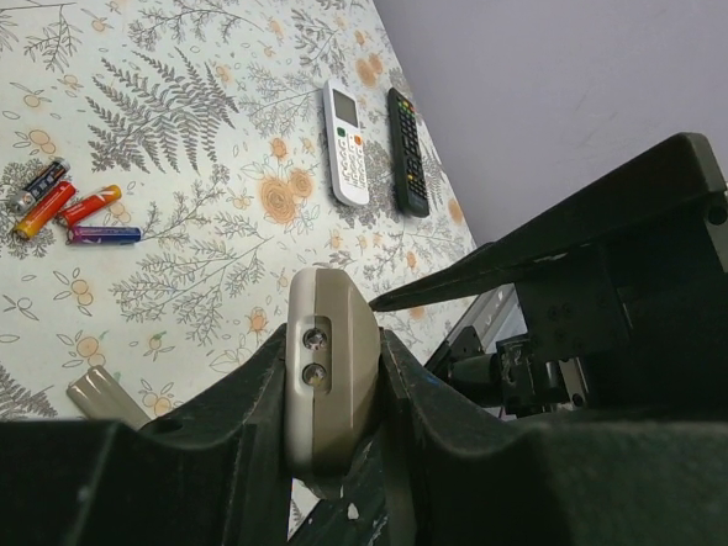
Question: Distance, pixel (302, 261) to pixel (560, 26)? Use cm. Return JSON.
Answer: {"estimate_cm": 49.0}

Question: So which is further, pixel (645, 160) or pixel (63, 6)? Return JSON.
Answer: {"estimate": "pixel (63, 6)"}

Question: Range to pixel (541, 334)? Use cm. Return JSON.
Answer: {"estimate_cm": 22.0}

Question: hey which is further back, pixel (685, 215) or pixel (560, 26)
Return JSON.
Answer: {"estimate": "pixel (560, 26)"}

Question: From the camera, how far is pixel (302, 261)? Use cm. Return JSON.
Answer: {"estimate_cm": 44.4}

